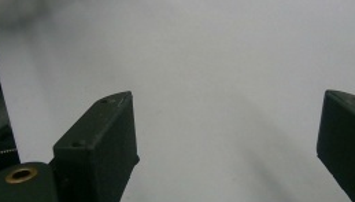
The point at (143, 138) closer than 14 centimeters to the lens? (Y/N)
N
Report the depth value at the point at (36, 87).
28.5 centimeters
At what distance from the camera does the point at (313, 44) appear?
19.6 centimeters
What's the camera's distance to the point at (144, 25)?
28.1 centimeters
